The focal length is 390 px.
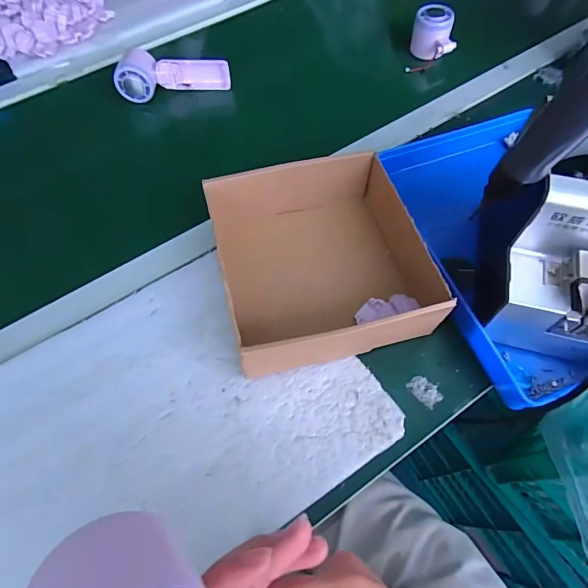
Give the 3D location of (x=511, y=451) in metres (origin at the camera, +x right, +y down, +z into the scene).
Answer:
(0.334, 0.243, 0.603)

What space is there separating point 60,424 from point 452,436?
0.603m

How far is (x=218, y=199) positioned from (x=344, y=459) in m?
0.280

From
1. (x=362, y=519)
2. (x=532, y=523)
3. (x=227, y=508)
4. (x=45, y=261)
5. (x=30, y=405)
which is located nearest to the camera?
(x=227, y=508)

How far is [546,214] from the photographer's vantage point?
1.002ft

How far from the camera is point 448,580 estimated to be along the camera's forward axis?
38.2cm

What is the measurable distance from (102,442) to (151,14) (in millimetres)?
745

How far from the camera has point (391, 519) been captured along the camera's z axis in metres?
0.415

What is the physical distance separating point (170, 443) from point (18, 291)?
28.47 inches

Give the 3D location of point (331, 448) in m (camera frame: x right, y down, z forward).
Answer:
(0.033, 0.137, 0.347)

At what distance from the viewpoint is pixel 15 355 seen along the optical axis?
0.387 metres

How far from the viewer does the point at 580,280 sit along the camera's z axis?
308mm

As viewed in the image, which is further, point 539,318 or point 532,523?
point 532,523

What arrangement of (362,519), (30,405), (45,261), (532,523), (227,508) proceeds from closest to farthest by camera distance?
(227,508)
(30,405)
(362,519)
(532,523)
(45,261)

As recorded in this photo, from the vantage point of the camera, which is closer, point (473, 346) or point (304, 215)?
point (473, 346)

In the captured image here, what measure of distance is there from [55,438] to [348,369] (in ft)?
0.910

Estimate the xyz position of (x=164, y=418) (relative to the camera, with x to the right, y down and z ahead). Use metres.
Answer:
(-0.120, 0.115, 0.363)

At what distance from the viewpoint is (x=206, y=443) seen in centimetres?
35.2

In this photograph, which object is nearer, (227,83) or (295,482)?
(295,482)

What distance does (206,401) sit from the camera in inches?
14.54

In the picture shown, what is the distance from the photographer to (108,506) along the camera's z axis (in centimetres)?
33.2

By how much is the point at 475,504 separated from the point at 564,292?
2.009ft

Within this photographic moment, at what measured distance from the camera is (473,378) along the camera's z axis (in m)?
0.379
